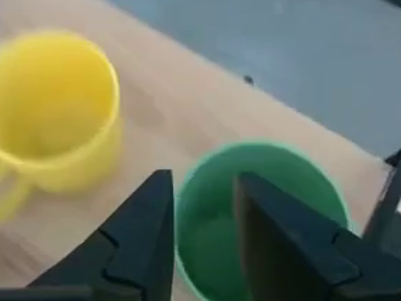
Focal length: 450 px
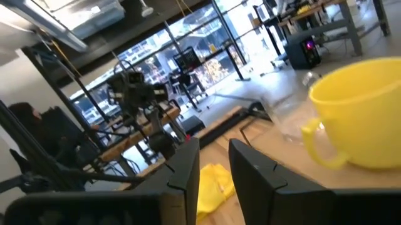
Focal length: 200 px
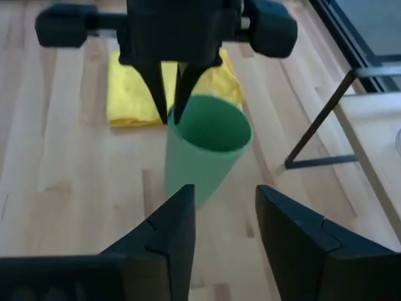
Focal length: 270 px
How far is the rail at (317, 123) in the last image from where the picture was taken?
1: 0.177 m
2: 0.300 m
2

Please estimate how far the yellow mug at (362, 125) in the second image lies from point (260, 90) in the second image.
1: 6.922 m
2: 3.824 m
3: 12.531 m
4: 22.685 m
2

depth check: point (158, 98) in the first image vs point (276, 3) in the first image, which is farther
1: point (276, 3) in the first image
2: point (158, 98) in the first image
1

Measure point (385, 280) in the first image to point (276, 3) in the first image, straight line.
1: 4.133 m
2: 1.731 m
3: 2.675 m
2

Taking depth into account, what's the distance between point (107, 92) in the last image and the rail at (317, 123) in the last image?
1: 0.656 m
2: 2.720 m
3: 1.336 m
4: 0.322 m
4

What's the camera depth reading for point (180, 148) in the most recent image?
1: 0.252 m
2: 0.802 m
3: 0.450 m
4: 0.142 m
1

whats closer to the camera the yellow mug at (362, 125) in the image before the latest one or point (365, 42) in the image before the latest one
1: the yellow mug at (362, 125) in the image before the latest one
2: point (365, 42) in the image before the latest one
1

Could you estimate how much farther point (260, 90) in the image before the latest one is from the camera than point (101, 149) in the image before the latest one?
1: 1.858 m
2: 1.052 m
1

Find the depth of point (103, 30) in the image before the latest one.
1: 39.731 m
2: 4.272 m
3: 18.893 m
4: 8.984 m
2

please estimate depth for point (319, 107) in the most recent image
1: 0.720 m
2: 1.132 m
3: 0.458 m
3

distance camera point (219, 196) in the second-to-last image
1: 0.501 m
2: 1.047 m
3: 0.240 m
1

